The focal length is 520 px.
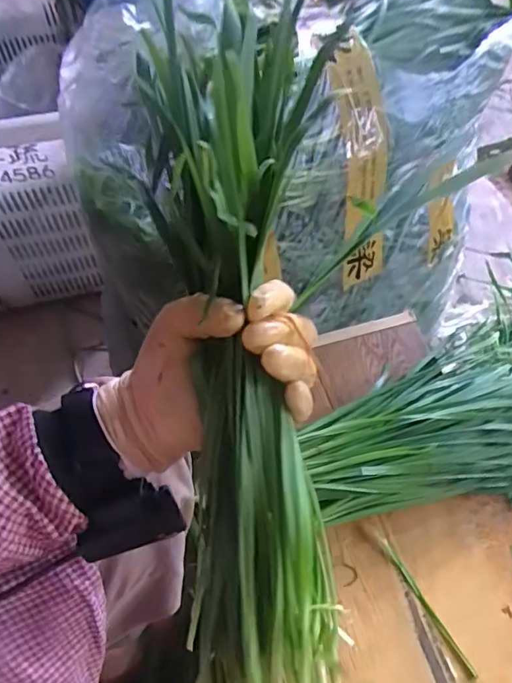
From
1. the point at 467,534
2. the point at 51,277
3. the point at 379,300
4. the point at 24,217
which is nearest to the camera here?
the point at 467,534

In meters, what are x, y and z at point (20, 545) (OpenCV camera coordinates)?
(-0.150, 0.132, 0.319)

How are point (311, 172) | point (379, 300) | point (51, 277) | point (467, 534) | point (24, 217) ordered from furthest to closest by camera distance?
point (51, 277)
point (24, 217)
point (379, 300)
point (311, 172)
point (467, 534)

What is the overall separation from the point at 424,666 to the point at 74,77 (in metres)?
0.70

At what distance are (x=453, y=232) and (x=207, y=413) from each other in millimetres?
605

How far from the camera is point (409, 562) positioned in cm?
51.2

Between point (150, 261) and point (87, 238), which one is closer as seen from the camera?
point (150, 261)

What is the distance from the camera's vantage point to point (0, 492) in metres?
0.31

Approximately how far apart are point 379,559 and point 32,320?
82.9 centimetres

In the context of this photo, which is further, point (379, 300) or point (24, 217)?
point (24, 217)

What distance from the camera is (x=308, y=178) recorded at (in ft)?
2.04

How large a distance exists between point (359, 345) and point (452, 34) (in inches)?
14.78

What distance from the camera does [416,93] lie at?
0.67 metres

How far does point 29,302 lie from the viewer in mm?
1053

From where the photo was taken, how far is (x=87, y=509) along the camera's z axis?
12.92 inches

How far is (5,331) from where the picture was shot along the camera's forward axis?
1.07 metres

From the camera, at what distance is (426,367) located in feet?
2.10

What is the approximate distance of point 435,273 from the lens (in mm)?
823

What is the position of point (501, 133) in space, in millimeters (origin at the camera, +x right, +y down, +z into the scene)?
(573, -451, 1331)

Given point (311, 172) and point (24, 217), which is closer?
point (311, 172)

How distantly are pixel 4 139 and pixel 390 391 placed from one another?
2.030 ft

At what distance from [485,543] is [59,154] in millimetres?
763

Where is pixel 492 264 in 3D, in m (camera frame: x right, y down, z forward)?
(0.476, -0.136, 1.091)
